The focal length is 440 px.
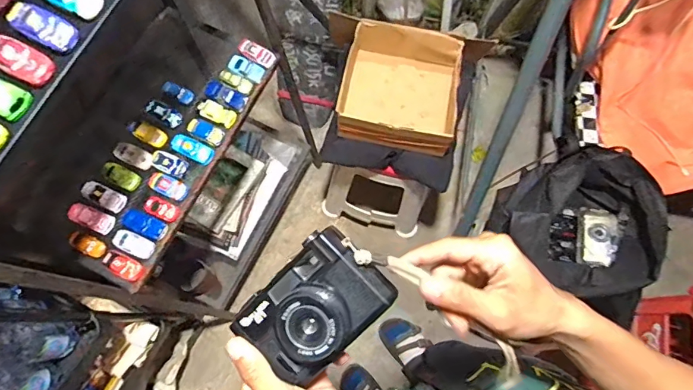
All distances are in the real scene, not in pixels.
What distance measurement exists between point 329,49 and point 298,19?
0.441 ft

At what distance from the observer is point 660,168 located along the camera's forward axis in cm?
120.5

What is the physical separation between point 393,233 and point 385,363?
42.3cm

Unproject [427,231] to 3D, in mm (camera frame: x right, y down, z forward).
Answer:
(283, 129, 1530)

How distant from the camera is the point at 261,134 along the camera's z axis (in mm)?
1320

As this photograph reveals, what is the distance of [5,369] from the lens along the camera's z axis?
70.9 centimetres

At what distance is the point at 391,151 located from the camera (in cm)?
103.2

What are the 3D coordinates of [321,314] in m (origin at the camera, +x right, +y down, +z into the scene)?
(-0.016, 0.078, 0.283)

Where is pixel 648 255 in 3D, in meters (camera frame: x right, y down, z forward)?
(0.591, 0.119, 0.850)

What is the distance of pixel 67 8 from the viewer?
0.494m

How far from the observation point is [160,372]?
1286 mm

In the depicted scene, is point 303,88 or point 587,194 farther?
point 303,88

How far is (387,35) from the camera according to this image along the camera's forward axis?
1049 mm

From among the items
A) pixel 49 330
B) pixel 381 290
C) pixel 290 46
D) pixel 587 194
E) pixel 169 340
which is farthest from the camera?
pixel 290 46

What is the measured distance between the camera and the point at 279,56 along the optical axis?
946 millimetres

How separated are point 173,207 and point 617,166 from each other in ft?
3.003

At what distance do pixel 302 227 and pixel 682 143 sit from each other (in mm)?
1148

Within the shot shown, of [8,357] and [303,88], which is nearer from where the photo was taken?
[8,357]

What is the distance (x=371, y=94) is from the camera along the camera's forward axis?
1.122 m

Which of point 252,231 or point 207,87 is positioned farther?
point 252,231

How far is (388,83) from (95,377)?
0.993 metres

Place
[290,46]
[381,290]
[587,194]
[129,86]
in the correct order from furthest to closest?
1. [290,46]
2. [587,194]
3. [129,86]
4. [381,290]

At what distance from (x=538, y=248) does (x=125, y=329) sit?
897 mm
